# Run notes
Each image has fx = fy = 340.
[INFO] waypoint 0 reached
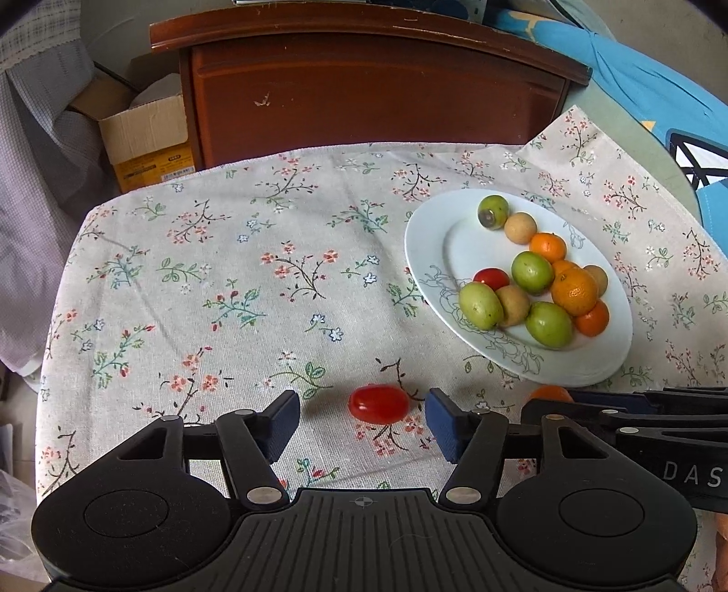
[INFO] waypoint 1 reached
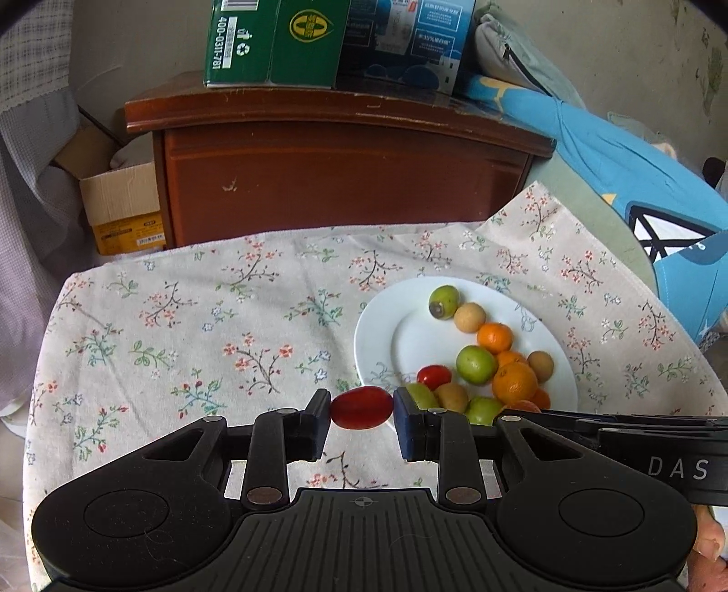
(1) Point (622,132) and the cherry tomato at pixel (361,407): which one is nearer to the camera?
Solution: The cherry tomato at pixel (361,407)
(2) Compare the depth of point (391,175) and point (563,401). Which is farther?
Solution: Point (391,175)
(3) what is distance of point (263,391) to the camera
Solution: 9.1 in
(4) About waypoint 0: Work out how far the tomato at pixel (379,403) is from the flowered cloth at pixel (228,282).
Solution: 5.2 in
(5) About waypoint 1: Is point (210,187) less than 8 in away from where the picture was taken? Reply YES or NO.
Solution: NO
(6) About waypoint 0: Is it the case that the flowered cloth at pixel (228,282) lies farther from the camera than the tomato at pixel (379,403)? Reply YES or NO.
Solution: YES
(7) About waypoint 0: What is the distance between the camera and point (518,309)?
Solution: 7.8 in
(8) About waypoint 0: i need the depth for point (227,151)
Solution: 11.3 in
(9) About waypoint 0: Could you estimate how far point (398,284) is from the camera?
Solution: 9.2 in
